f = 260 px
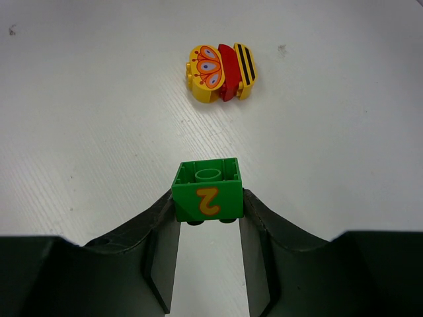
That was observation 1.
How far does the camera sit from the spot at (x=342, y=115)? 13.3 inches
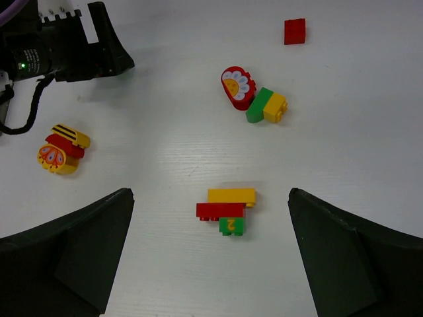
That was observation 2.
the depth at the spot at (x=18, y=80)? 11.7 inches
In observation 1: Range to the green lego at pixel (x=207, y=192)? 4.6 inches
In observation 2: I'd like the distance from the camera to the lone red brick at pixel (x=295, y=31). 15.7 inches
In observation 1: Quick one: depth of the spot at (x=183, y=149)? 12.0 inches
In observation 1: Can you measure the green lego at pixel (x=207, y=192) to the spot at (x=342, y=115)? 11.5 inches
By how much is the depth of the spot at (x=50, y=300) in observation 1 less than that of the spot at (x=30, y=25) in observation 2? 9.7 inches
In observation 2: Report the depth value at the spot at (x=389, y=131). 13.6 inches
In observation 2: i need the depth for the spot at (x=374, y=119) 14.0 inches
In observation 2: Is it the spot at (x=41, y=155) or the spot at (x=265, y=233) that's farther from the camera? the spot at (x=41, y=155)
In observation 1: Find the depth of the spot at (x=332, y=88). 13.8 inches
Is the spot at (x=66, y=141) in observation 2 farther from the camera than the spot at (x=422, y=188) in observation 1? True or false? true
